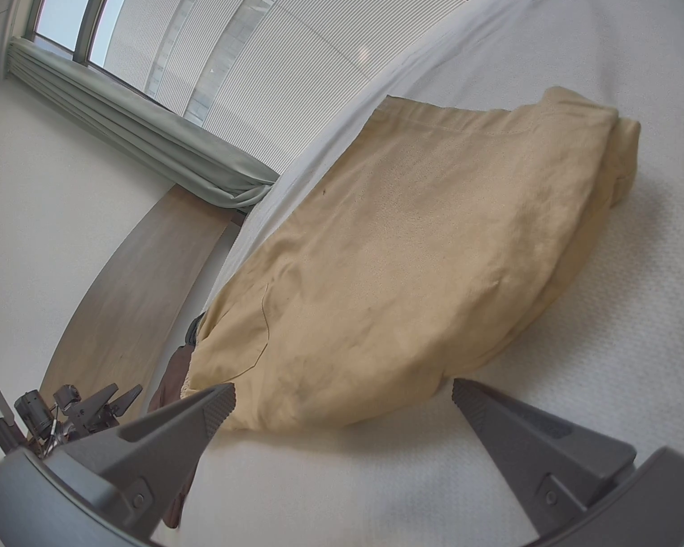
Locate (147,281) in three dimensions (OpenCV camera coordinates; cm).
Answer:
(-83.1, 3.8, 81.8)

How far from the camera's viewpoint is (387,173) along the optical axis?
18.3cm

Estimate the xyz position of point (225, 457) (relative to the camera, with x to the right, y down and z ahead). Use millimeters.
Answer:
(-126, 198, 195)

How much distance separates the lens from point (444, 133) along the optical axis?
149 millimetres

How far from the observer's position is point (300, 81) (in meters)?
0.880

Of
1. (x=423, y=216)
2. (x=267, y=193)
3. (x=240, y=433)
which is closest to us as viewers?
(x=423, y=216)

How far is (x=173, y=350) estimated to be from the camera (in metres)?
0.809

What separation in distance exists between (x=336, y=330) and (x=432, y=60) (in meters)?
0.464

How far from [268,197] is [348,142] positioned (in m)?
0.726

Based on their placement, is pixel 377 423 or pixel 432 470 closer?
pixel 432 470

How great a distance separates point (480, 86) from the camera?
154mm

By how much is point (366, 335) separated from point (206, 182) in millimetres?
1313

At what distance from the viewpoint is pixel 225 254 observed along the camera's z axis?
3.856ft

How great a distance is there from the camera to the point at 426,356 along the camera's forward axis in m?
0.075

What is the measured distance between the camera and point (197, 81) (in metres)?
0.847

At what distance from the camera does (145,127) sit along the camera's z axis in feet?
2.758

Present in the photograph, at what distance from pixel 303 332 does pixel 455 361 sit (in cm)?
9.6

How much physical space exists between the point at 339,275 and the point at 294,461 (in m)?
0.129

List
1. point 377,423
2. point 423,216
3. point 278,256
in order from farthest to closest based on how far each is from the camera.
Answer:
point 278,256, point 423,216, point 377,423

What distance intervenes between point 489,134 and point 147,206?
1.437m

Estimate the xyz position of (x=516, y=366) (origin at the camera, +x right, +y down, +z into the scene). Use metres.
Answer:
(0.061, 0.032, 0.066)

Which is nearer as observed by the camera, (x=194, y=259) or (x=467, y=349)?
(x=467, y=349)

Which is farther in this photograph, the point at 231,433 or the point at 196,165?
the point at 196,165
